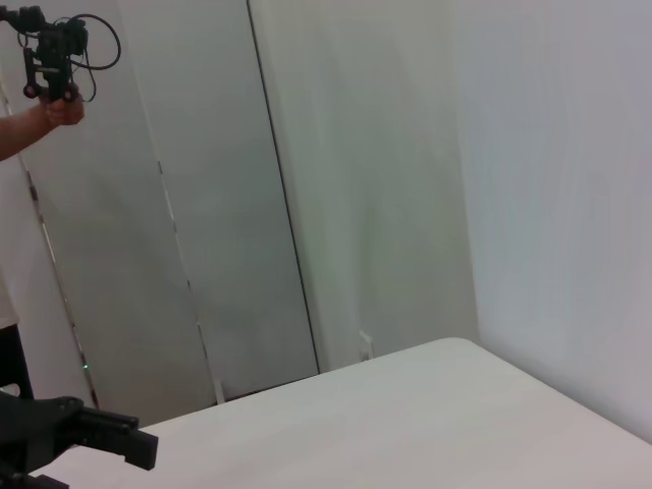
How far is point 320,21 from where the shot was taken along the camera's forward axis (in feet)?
4.255

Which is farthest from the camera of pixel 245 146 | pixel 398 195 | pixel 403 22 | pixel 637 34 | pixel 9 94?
pixel 245 146

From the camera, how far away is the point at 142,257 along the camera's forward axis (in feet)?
6.336

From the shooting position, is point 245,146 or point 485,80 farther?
point 245,146

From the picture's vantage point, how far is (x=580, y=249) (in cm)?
57.9

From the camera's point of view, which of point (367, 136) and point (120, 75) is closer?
point (367, 136)

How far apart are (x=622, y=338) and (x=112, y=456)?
0.526 m

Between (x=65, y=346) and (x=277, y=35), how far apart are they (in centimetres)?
109.5

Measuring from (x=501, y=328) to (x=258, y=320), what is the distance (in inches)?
53.74

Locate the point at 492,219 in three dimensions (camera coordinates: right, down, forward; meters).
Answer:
(0.183, -0.031, 0.708)

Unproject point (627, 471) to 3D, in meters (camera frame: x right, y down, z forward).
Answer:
(0.244, 0.186, 0.516)

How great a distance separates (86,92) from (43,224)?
16.21 inches

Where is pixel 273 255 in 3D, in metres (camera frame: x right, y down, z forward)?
(-0.192, 0.029, 1.996)

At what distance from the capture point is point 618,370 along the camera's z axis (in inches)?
22.49

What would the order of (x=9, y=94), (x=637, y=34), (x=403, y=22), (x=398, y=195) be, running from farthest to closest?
(x=9, y=94)
(x=398, y=195)
(x=403, y=22)
(x=637, y=34)

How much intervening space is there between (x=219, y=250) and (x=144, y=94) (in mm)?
520

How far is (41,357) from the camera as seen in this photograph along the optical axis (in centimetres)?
169.0

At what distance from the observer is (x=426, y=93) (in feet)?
3.097

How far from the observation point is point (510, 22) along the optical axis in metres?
0.588

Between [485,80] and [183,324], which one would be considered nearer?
[485,80]

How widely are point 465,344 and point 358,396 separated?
0.589 ft

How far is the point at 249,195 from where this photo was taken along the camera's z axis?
6.399 ft

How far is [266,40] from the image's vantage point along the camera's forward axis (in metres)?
1.723
